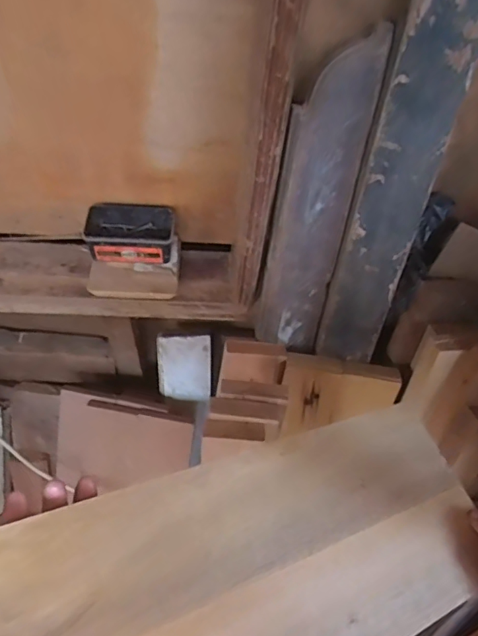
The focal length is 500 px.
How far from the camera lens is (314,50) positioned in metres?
0.63

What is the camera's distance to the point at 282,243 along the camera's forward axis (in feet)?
2.51

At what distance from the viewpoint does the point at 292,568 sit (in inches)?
17.30

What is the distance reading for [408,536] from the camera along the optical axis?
50.3 centimetres

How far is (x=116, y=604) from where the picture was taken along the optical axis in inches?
14.48

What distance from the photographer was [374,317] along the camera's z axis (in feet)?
2.69

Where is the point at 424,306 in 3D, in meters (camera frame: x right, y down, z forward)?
(0.310, -0.020, 0.843)

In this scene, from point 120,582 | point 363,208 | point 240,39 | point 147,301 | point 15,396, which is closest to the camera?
point 120,582

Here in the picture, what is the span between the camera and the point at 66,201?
0.85 meters

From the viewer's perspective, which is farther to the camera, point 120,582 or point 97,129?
point 97,129

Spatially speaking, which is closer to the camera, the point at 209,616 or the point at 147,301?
the point at 209,616

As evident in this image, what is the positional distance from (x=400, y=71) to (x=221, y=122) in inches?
10.09

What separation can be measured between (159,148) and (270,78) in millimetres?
257

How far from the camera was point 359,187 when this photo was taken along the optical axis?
68.0cm

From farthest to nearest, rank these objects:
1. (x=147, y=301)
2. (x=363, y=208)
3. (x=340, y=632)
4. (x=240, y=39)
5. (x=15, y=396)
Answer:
1. (x=15, y=396)
2. (x=147, y=301)
3. (x=363, y=208)
4. (x=240, y=39)
5. (x=340, y=632)

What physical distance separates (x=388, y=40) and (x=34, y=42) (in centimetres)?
42.8

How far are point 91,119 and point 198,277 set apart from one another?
0.30 meters

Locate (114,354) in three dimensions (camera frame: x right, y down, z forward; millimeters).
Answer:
(-263, 78, 1067)

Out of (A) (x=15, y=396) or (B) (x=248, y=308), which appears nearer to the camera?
(B) (x=248, y=308)

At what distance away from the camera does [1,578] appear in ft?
1.16

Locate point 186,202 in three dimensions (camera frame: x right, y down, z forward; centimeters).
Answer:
(-8.7, -19.3, 84.6)

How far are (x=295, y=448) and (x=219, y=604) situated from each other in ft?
0.56

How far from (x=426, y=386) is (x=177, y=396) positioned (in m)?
0.51
